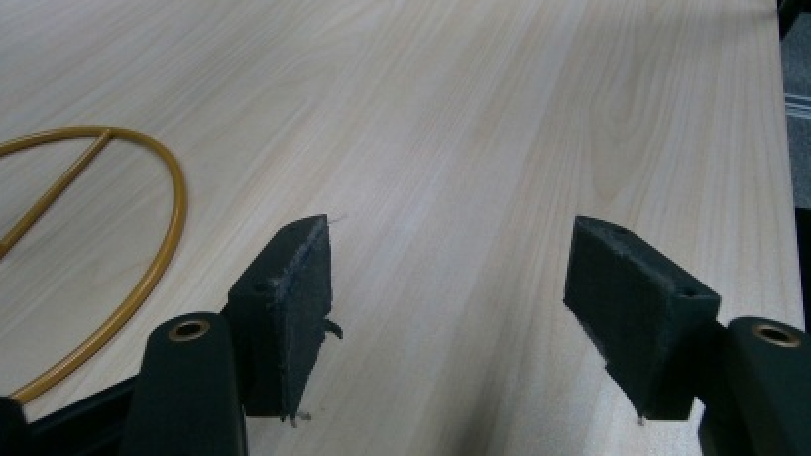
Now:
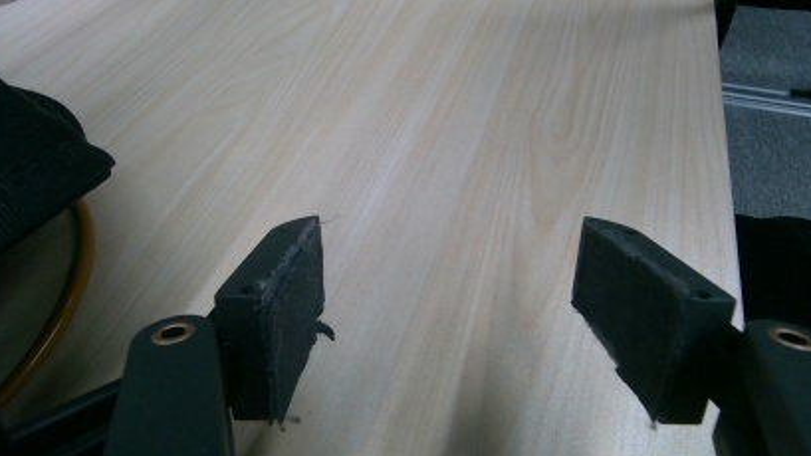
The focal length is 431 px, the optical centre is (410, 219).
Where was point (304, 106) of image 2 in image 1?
[372, 83]
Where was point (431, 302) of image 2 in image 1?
[498, 261]
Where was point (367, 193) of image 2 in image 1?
[435, 163]
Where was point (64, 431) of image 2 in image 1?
on the gripper
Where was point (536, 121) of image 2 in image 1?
[596, 105]
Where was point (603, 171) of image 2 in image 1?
[662, 152]
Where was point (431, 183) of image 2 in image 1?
[495, 156]
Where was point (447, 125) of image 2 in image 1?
[509, 105]
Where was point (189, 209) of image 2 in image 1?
[269, 170]
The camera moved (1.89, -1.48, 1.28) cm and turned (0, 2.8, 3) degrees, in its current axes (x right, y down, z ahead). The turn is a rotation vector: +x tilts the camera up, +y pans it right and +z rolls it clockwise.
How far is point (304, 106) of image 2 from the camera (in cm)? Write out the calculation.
Match in image 1: (372, 83)
Lens distortion: small
Without the rotation = (372, 83) rotated by (0, -2.8, -3) degrees = (344, 85)
Shift in x = 344 − 304 = 40 px
Pixels from centre = 344 − 410 = -66 px
Depth = (focal length × move right − pixels from centre × move ahead) / shift = (431 × 1.89 − (-66) × 1.28) / 40 = (814.59 − (-84.48)) / 40 = 899.07 / 40 = 22.5 cm
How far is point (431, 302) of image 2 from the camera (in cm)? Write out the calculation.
Match in image 1: (498, 261)
Lens distortion: small
Without the rotation = (498, 261) rotated by (0, -2.8, -3) degrees = (478, 257)
Shift in x = 478 − 431 = 47 px
Pixels from centre = 478 − 410 = 68 px
Depth = (focal length × move right − pixels from centre × move ahead) / shift = (431 × 1.89 − 68 × 1.28) / 47 = (814.59 − 87.04) / 47 = 727.55 / 47 = 15.5 cm
